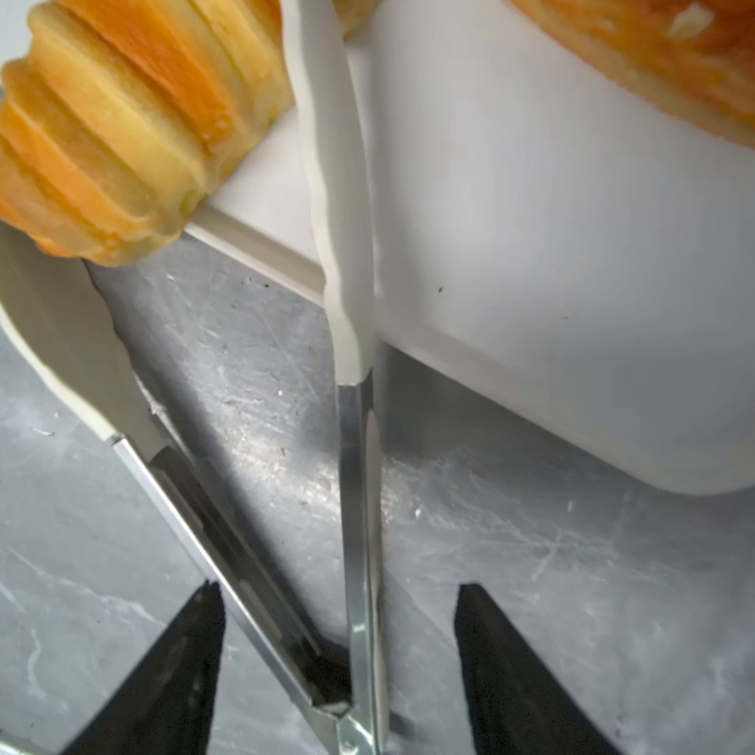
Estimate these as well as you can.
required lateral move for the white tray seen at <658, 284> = right
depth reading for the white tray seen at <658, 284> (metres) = 0.13
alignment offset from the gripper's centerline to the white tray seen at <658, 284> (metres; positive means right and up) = 0.10, 0.05
